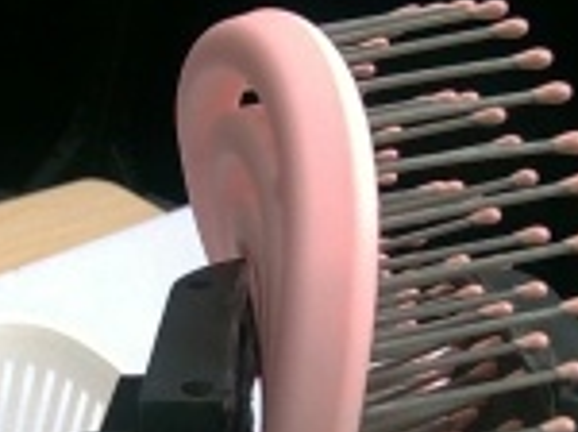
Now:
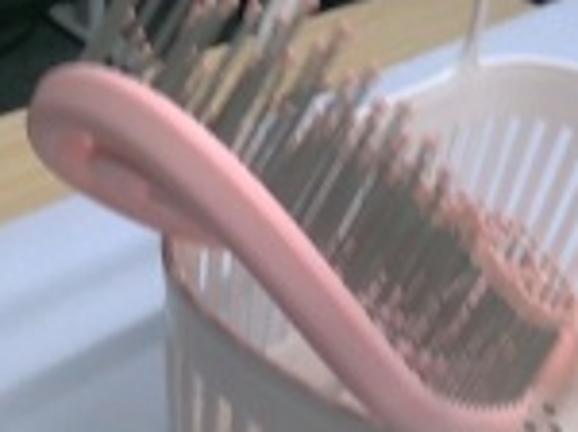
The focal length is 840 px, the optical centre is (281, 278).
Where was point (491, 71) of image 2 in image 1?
out of view
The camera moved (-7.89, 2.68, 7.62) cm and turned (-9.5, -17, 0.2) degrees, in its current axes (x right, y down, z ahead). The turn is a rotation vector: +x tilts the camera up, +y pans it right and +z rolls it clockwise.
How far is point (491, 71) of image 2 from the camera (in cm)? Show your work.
Same point in image 1: out of view, so can't triangulate
Depth by eye ≈ 24.4 cm
